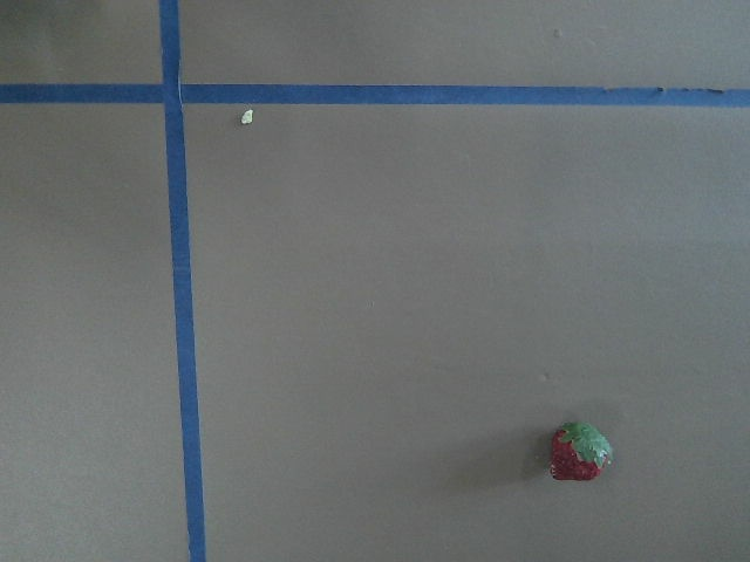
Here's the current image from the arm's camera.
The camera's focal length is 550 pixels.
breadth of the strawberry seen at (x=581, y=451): 3 cm
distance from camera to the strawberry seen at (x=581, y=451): 30 cm
